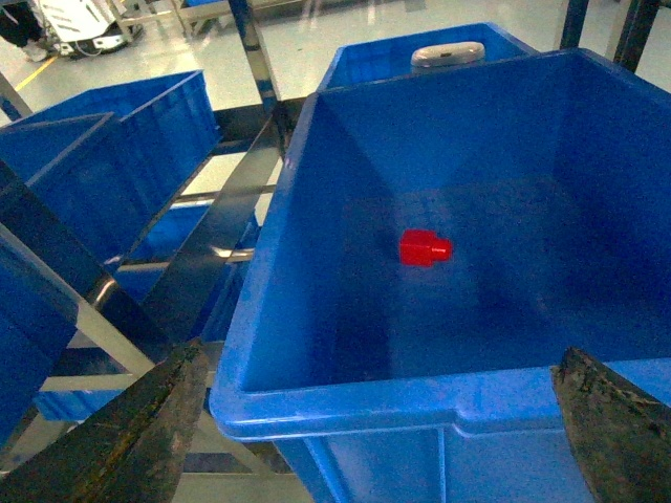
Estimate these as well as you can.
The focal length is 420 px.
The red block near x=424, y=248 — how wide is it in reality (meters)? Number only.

0.063

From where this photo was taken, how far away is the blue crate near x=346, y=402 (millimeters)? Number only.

183

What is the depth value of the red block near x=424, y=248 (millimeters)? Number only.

497

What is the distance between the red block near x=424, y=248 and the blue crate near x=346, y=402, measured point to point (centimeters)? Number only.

33.6

